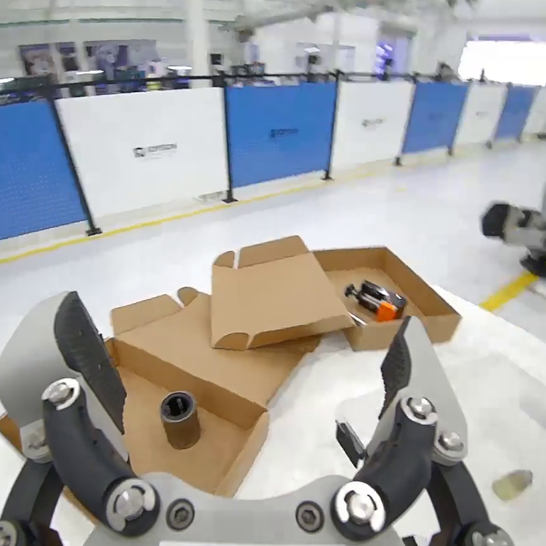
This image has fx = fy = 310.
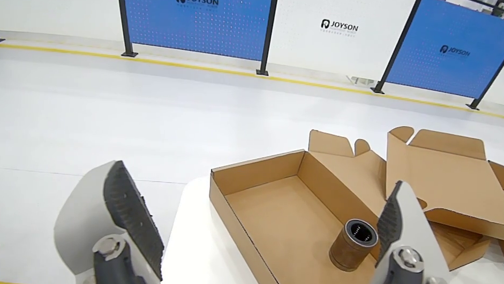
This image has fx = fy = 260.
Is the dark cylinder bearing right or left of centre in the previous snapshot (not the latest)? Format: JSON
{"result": "left"}

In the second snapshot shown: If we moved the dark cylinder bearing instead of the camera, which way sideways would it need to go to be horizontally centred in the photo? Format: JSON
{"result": "left"}

